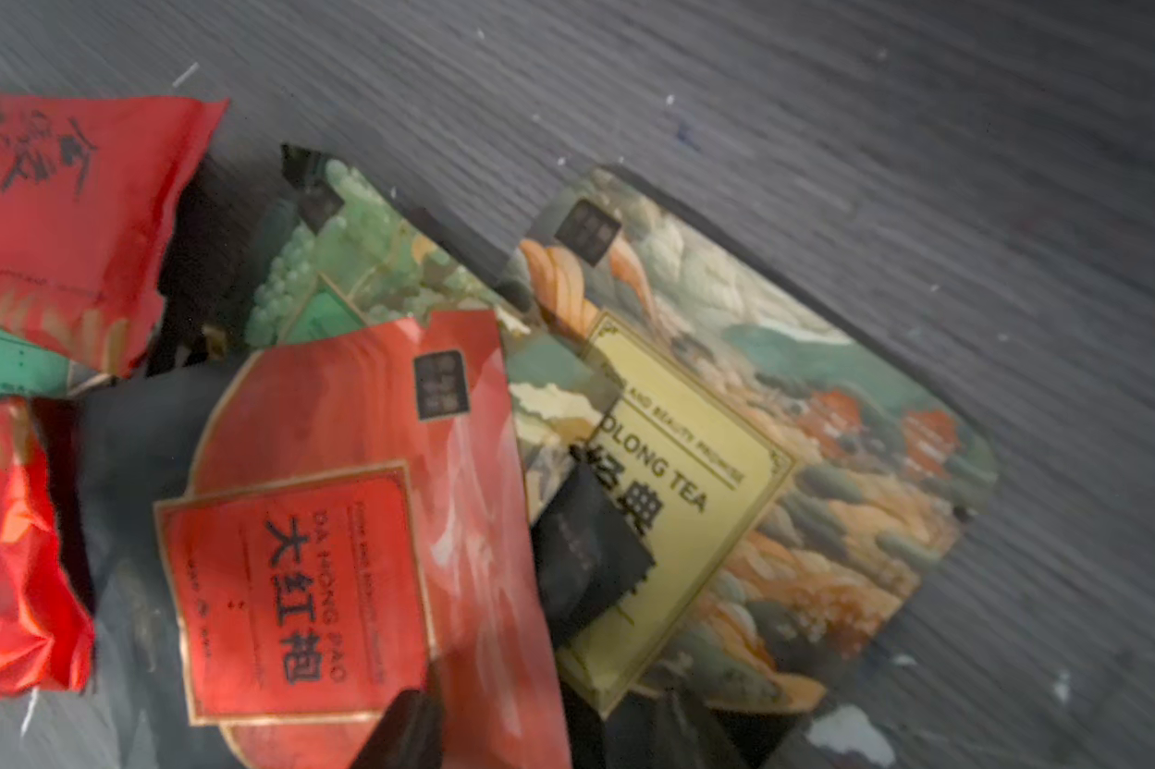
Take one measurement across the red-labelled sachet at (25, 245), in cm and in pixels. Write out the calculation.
True size ≈ 4.5 cm
Endpoints: (0, 327), (72, 99)
Size in pixels = √((72 − 0)² + (327 − 99)²) = 239 px
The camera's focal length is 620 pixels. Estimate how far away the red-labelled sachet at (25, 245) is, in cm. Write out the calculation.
Depth = focal length × true size / size in pixels = 620 × 4.5 / 239 = 11.7 cm
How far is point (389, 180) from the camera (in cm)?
12.2
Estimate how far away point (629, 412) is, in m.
0.094
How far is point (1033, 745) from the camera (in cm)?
8.0
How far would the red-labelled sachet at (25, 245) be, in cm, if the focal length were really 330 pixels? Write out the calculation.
Depth = focal length × true size / size in pixels = 330 × 4.5 / 239 = 6.2 cm
